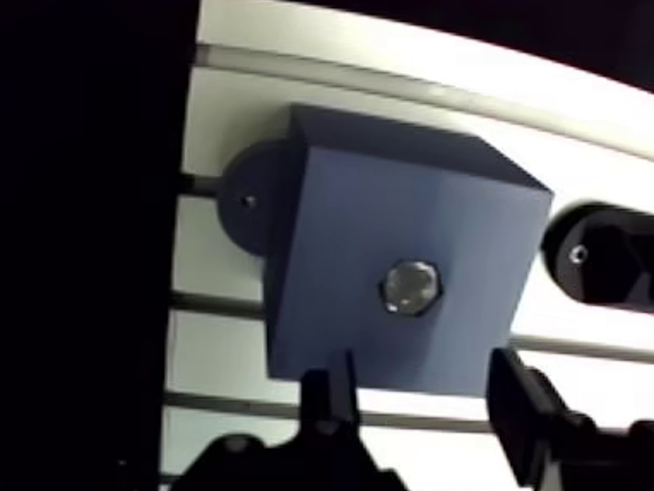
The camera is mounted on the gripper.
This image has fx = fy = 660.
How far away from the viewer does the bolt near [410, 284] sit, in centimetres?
Roughly 19.3 centimetres
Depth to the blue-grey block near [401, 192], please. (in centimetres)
Roughly 17.9 centimetres
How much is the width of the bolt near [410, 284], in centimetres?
Roughly 1.8 centimetres
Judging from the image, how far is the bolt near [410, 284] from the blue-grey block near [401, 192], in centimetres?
Roughly 2.9 centimetres
